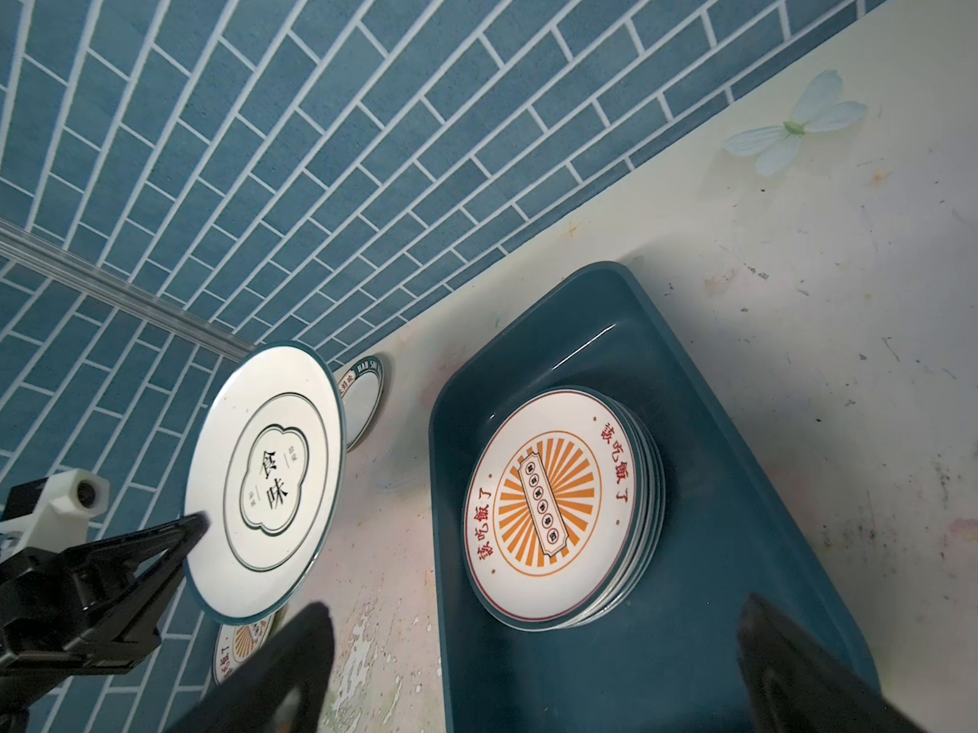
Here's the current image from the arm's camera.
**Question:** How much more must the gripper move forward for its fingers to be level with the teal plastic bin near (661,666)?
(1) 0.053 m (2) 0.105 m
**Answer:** (2) 0.105 m

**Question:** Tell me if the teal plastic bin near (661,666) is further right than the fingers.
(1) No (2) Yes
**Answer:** (2) Yes

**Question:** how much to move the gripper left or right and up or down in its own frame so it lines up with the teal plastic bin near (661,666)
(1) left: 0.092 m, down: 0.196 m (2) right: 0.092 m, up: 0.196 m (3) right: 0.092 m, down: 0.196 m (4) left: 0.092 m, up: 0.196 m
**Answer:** (3) right: 0.092 m, down: 0.196 m

